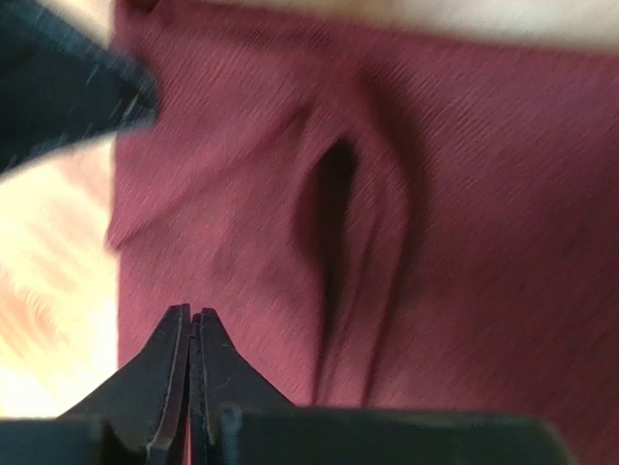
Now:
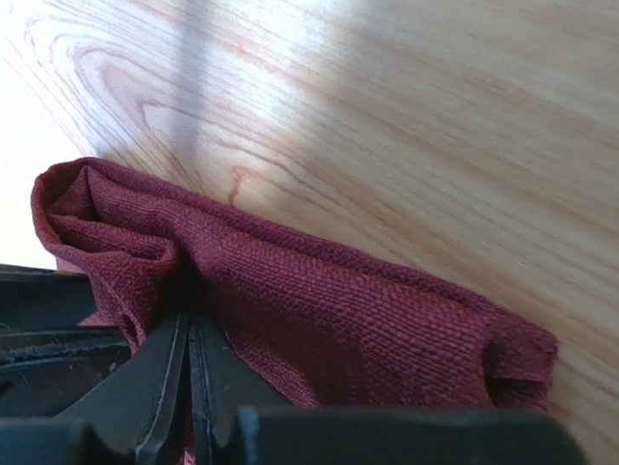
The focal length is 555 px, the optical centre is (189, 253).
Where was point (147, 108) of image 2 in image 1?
out of view
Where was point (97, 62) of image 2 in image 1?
out of view
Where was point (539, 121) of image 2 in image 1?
out of view
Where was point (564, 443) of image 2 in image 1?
on the gripper
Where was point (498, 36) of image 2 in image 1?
out of view
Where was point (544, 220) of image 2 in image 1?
out of view
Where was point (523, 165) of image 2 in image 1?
out of view
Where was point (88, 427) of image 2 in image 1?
on the gripper
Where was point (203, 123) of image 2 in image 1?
out of view
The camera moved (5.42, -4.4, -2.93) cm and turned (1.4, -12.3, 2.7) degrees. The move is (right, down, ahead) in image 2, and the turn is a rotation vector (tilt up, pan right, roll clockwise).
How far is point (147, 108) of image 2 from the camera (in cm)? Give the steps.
In image 1: out of view, so can't triangulate
Depth by eye: about 15.4 cm
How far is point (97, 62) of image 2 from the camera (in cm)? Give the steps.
In image 1: out of view, so can't triangulate
Depth by eye: about 16.8 cm
